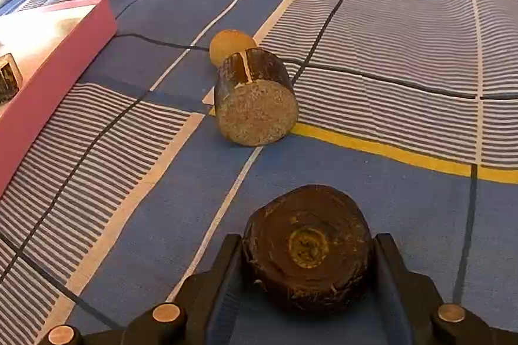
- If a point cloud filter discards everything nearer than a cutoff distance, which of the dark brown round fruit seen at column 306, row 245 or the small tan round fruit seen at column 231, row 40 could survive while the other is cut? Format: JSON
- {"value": "the small tan round fruit"}
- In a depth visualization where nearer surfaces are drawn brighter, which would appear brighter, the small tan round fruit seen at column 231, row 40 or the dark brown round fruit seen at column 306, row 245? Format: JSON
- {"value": "the dark brown round fruit"}
